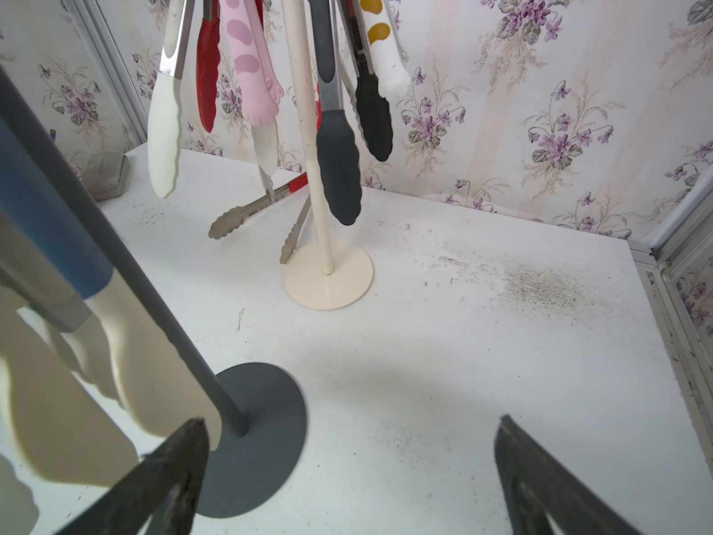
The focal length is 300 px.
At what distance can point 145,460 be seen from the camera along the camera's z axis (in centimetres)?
7.3

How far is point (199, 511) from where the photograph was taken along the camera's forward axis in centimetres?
26.8

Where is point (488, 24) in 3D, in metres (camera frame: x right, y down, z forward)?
(0.199, -0.345, 0.462)

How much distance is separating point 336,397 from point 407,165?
463 mm

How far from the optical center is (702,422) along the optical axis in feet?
1.125

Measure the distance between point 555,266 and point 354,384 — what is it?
0.360 meters

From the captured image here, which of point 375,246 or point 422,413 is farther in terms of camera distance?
point 375,246

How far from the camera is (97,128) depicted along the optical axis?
0.720 metres

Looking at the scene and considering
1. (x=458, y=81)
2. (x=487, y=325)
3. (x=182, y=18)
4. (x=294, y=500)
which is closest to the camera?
(x=182, y=18)

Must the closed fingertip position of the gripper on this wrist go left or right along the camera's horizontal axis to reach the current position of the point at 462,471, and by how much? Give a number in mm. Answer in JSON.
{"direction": "right", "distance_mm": 104}

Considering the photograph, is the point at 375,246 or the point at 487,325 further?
the point at 375,246

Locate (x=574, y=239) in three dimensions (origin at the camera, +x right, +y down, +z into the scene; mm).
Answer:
(369, -45, 524)

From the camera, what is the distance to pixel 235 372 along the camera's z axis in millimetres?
352

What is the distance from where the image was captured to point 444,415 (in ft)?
1.071

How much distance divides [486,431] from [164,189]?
377 millimetres

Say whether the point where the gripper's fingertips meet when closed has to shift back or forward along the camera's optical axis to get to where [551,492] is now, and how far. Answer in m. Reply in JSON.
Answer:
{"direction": "back", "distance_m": 0.025}

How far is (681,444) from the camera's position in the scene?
1.027ft

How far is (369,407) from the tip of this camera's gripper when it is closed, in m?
0.254

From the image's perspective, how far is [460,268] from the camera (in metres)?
0.476

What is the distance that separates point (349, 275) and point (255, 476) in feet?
0.854

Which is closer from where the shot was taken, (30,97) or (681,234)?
(681,234)

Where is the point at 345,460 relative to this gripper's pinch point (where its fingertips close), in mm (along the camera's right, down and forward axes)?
(-8, 128, 202)

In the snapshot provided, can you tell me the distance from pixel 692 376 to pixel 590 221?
273 mm

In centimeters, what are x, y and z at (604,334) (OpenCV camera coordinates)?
(31.7, 8.0, 39.8)

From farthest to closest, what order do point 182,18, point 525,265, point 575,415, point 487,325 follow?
point 525,265 → point 487,325 → point 575,415 → point 182,18

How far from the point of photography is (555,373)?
0.361m

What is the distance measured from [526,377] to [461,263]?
179 mm
